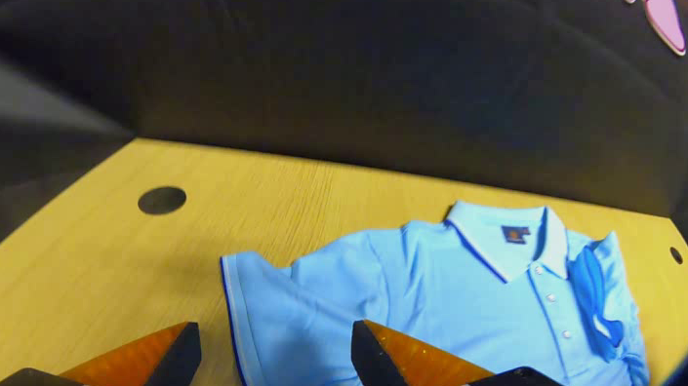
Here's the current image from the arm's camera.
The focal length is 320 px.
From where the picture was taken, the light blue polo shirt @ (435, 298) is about 0.23 m away.
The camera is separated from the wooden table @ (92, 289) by 0.17 m.
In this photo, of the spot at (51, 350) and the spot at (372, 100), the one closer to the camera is the spot at (51, 350).
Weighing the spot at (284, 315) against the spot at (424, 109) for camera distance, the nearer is the spot at (284, 315).
